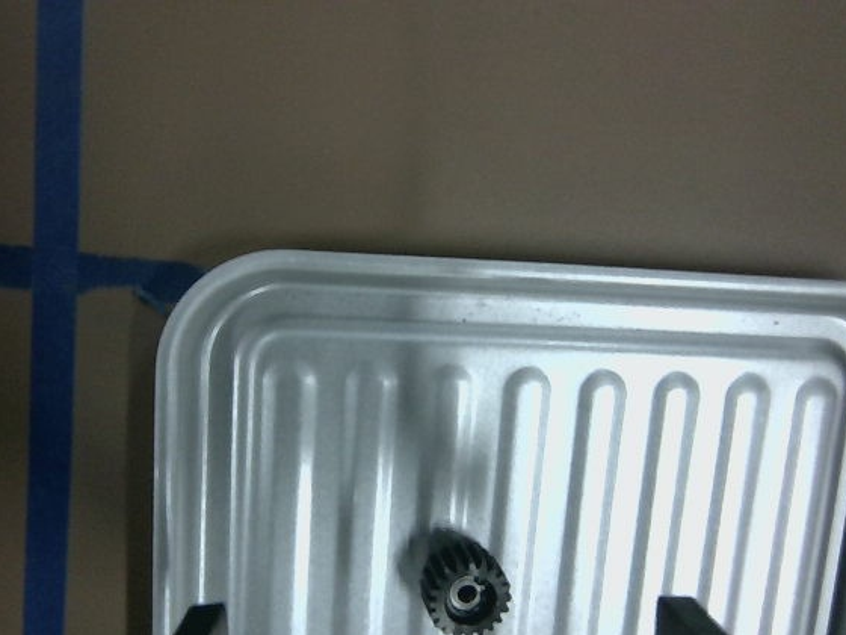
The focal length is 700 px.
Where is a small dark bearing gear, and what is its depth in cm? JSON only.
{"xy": [464, 585], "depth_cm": 17.8}
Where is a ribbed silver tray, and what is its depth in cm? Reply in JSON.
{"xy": [639, 434], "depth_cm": 18.5}
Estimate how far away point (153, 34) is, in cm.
16.1
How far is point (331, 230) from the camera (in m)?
0.17
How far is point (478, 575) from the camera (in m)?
0.17
